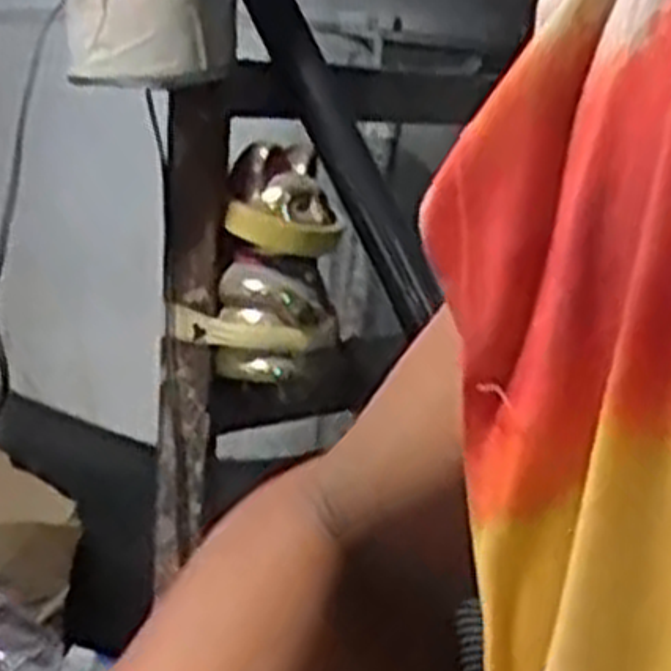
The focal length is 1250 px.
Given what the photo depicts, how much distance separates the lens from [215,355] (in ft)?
2.603

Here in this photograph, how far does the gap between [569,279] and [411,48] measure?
1.014m

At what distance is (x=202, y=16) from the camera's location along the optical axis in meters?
0.703

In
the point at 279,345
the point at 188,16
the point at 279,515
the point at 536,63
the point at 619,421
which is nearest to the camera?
the point at 619,421

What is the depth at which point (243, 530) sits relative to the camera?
407 mm

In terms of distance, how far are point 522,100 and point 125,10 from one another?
0.436 m

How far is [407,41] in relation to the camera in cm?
125.3

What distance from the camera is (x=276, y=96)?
2.753 feet

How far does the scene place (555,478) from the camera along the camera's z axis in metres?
0.293

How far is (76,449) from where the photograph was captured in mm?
1430

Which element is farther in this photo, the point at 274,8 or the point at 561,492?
the point at 274,8

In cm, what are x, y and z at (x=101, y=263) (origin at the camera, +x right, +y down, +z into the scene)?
(-28.2, -8.6, 150.7)

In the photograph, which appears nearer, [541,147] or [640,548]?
[640,548]

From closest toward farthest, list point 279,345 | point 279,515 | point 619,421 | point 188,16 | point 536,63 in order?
point 619,421 < point 536,63 < point 279,515 < point 188,16 < point 279,345

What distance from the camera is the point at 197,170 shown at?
795mm

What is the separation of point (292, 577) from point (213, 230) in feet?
1.375

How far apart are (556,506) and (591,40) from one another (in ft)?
0.348

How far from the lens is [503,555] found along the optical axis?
0.306 meters

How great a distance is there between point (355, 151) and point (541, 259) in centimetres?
57.1

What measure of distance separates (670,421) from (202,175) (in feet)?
1.891

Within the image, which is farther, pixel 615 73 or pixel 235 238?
pixel 235 238

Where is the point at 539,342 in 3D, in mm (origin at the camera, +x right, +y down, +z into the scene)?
(48, 2, 295)

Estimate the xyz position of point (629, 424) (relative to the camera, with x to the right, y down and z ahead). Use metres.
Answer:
(0.060, 0.018, 0.258)
